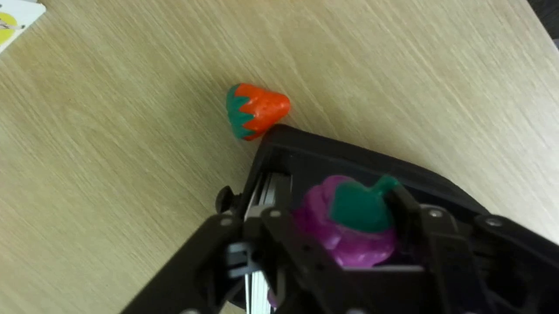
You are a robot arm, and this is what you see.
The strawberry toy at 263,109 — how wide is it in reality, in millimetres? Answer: 41
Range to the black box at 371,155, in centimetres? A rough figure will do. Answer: 26
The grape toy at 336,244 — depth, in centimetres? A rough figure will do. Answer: 13
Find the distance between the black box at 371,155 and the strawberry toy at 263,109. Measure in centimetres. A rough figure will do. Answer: 10
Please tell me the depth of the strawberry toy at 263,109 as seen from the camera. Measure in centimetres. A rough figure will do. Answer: 24
